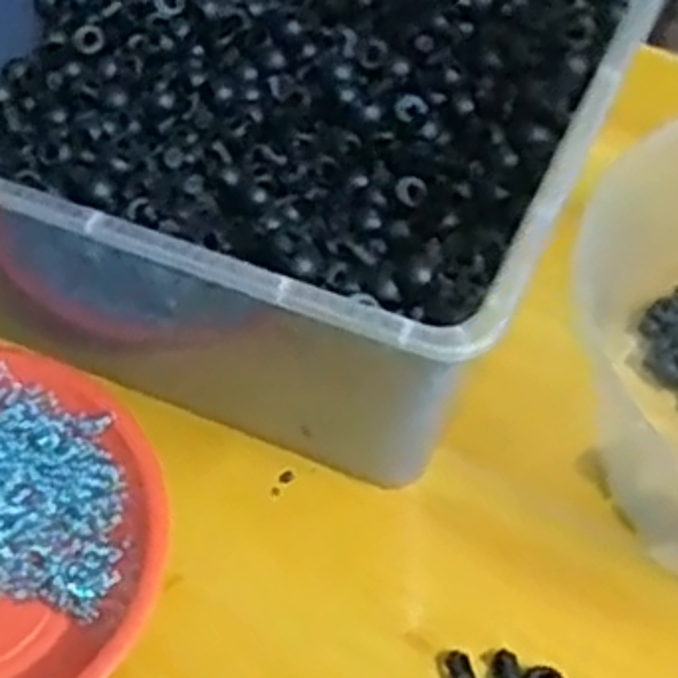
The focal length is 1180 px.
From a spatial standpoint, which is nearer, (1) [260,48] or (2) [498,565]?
(2) [498,565]

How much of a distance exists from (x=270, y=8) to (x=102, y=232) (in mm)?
241

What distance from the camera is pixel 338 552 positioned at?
1.656ft

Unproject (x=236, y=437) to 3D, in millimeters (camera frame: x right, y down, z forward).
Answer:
(-47, 45, 540)

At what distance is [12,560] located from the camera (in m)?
0.487

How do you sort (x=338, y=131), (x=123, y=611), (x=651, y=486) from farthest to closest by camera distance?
(x=338, y=131), (x=651, y=486), (x=123, y=611)

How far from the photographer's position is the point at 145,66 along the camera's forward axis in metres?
0.604

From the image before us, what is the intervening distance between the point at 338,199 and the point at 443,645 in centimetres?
21.9

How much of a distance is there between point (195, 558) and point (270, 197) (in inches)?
6.78

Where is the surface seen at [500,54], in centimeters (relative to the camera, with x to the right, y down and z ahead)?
(7.7, -13.8, 59.7)

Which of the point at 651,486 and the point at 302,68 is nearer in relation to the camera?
the point at 651,486

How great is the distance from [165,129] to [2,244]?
119 mm

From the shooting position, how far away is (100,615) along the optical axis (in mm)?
472

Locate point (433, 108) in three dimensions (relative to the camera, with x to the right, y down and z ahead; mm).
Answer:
(44, -111, 588)

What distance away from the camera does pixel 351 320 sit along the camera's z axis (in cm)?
40.2

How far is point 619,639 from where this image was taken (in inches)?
18.95

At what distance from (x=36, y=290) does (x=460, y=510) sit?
0.212m

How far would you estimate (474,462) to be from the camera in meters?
0.536

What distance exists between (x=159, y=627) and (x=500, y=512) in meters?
0.156

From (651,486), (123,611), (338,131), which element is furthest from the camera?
(338,131)

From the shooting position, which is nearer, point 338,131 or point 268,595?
point 268,595

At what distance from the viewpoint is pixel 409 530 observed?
516 mm

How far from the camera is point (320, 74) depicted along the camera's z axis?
23.89 inches
